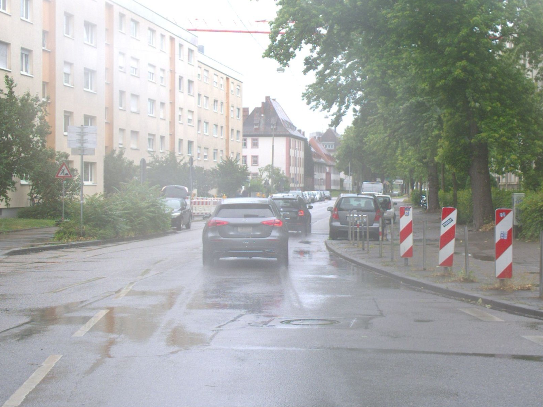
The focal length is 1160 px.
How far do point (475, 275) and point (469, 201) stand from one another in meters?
1.26

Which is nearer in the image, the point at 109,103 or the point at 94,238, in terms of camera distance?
the point at 94,238

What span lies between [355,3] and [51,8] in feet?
78.9

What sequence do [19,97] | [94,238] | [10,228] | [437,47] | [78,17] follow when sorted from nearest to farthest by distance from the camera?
[94,238], [437,47], [10,228], [19,97], [78,17]

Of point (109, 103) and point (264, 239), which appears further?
point (109, 103)

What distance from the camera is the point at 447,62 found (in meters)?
39.4

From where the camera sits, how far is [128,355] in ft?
34.4

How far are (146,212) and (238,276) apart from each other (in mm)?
22031

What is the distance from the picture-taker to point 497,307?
16.7 meters

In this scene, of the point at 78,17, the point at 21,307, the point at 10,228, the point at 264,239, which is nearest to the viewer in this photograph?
the point at 21,307

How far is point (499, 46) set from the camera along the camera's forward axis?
134 ft

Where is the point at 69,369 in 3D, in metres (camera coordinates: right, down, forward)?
(-1.69, 1.38, 9.71)

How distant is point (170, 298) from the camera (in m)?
22.9

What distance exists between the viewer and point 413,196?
65.6 feet

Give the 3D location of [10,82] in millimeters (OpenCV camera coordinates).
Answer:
(-12526, -5787, 55721)

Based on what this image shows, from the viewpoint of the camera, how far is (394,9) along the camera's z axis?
128 feet

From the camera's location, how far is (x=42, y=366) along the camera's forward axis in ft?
32.1

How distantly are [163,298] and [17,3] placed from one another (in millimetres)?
37660

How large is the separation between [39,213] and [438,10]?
24.6 metres

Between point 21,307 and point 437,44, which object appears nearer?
point 21,307

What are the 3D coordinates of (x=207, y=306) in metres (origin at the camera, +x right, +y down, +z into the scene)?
(-1.26, 2.03, 23.00)

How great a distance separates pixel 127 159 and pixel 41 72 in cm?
1697

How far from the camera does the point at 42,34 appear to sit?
197 ft
